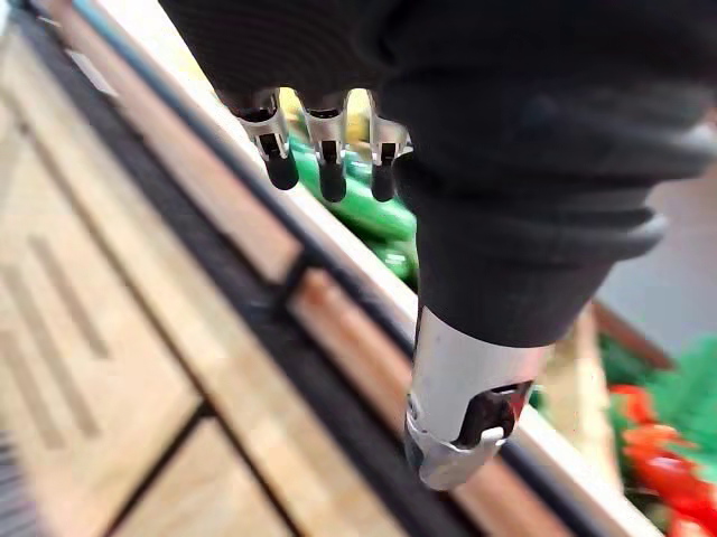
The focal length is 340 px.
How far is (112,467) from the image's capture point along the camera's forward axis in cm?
20.5

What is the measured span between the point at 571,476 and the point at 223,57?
0.169m

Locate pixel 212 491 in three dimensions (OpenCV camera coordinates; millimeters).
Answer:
(-82, 113, 178)

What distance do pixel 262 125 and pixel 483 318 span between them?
12.1cm

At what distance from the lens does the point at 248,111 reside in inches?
4.74

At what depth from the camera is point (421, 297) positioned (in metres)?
0.073

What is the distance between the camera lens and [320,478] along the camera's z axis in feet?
0.506

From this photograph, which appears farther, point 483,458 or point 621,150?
point 483,458

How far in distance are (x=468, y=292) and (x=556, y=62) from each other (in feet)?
0.115

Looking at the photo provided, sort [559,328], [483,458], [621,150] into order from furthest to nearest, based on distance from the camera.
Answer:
[483,458] → [559,328] → [621,150]

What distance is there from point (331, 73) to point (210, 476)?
0.197m

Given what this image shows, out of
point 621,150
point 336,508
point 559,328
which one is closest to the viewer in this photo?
point 621,150

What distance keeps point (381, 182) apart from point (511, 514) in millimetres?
158

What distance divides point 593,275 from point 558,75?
0.105 ft

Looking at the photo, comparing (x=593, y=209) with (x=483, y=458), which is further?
(x=483, y=458)

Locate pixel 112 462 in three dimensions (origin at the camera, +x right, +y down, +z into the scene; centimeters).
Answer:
(-15.6, 11.3, 20.5)

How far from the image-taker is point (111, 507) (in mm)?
205

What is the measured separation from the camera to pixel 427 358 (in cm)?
7.8

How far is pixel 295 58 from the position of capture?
7.7 centimetres

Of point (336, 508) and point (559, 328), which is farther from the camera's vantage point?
point (336, 508)

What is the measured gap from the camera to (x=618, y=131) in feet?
0.140

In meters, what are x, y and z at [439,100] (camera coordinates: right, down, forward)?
(0.010, -0.026, 0.049)

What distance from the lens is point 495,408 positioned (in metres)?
0.077
